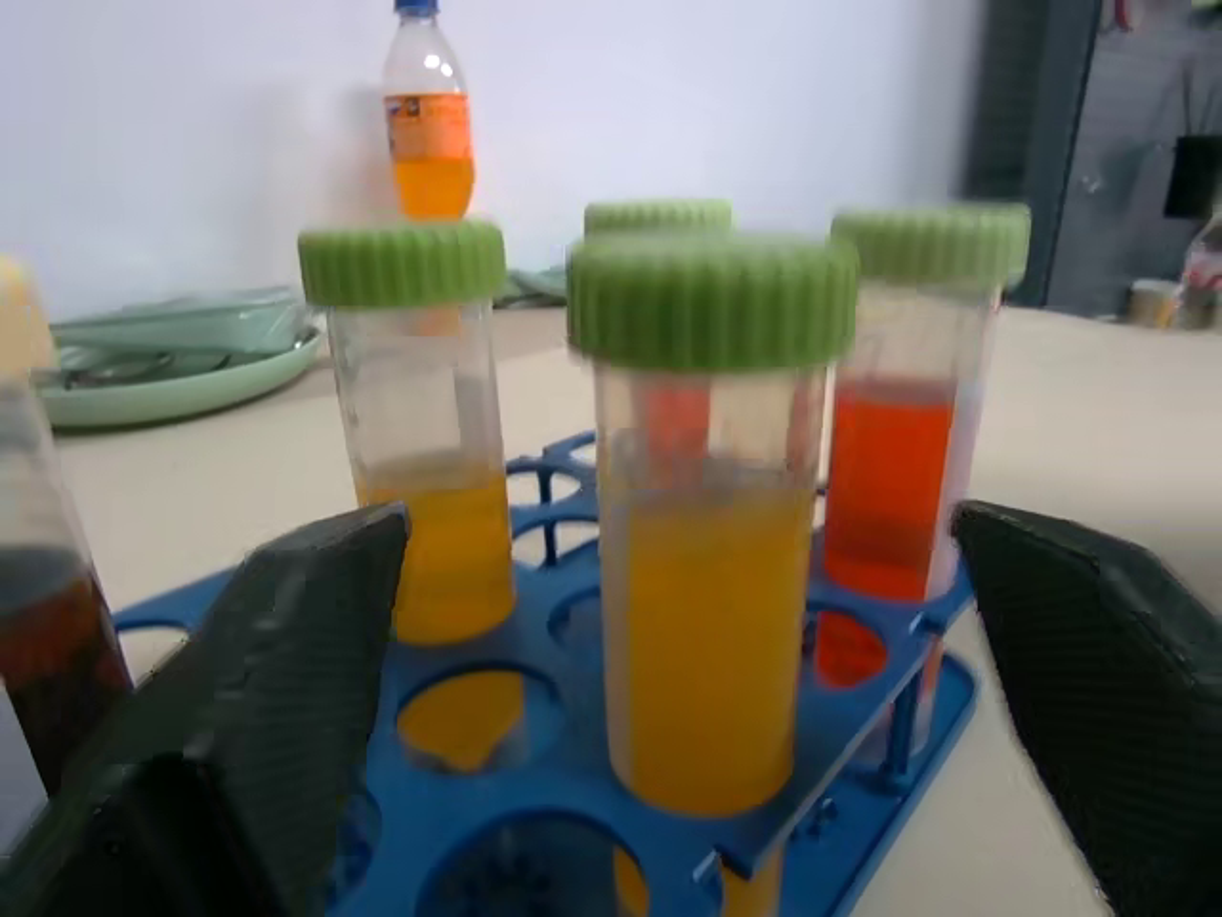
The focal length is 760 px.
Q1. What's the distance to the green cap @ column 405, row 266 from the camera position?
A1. About 11.7 cm.

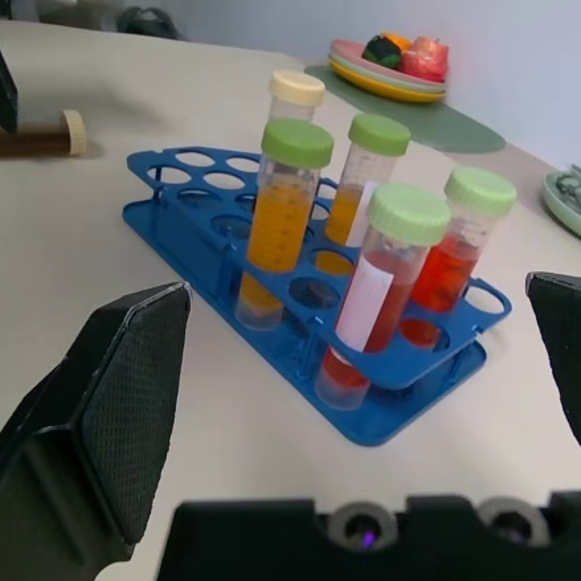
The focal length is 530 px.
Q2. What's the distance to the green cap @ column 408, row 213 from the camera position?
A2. About 20.9 cm.

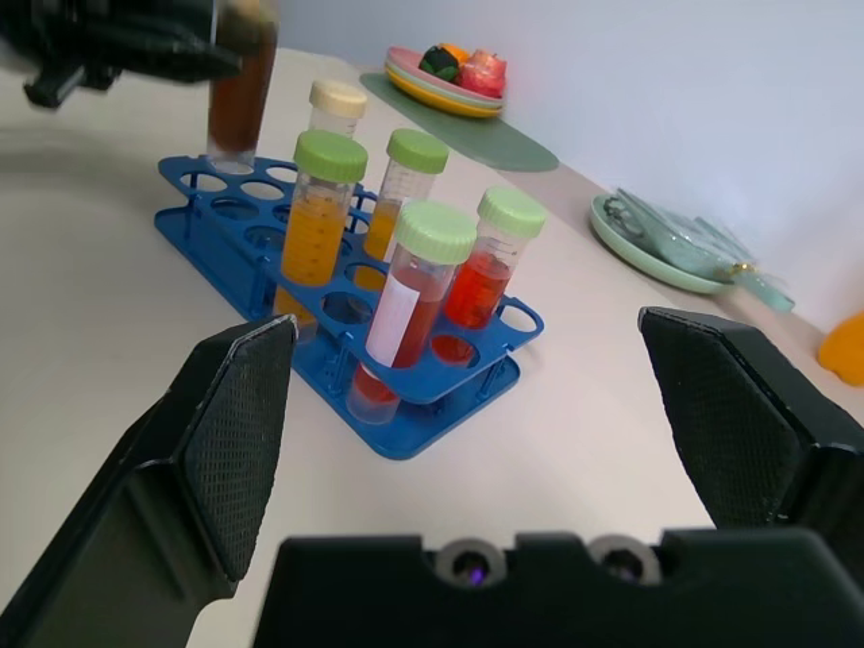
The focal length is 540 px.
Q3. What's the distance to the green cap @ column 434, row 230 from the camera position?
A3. About 21.8 cm.

